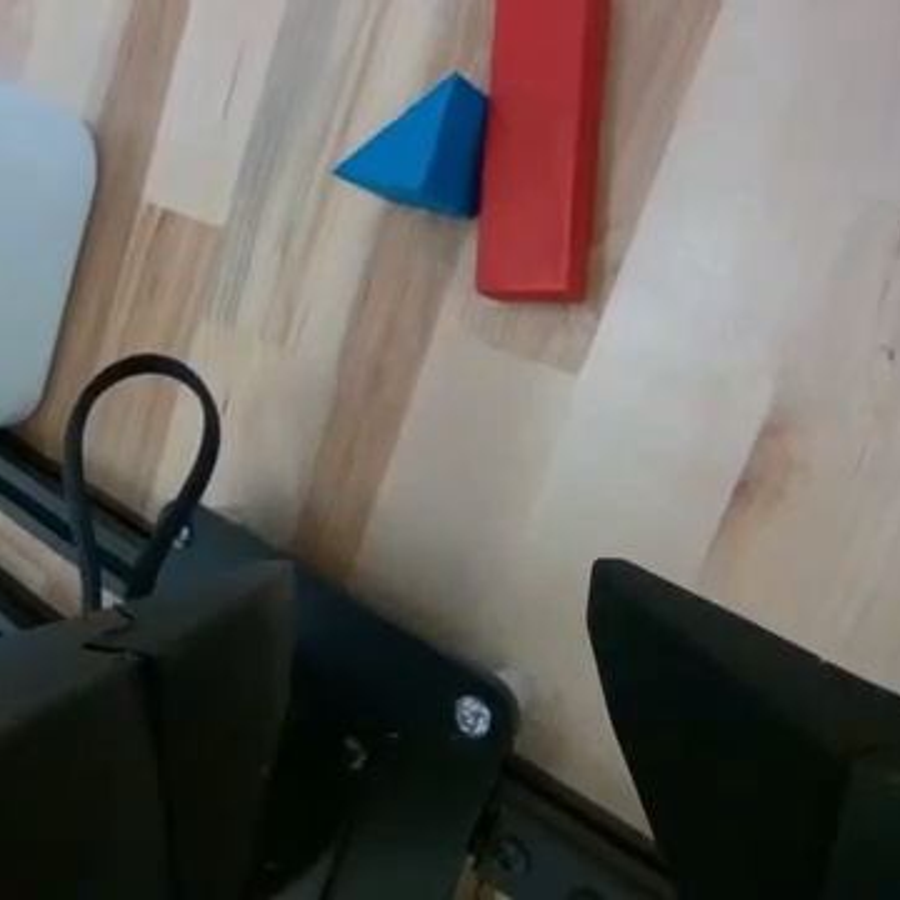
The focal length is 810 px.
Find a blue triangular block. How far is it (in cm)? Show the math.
Location: (411, 151)
Edge pixels: (402, 203), (430, 89)
Span in pixels = sqrt((430 - 402)**2 + (203 - 89)**2) = 117 px
Real span ~ 2.7 cm
Depth = focal length * real span / span in pixels = 810 * 2.7 / 117 = 18.7 cm
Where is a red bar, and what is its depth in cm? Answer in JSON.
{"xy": [541, 138], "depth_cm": 19.6}
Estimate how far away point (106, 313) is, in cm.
29.6
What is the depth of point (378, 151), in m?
0.203
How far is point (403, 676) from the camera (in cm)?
20.8
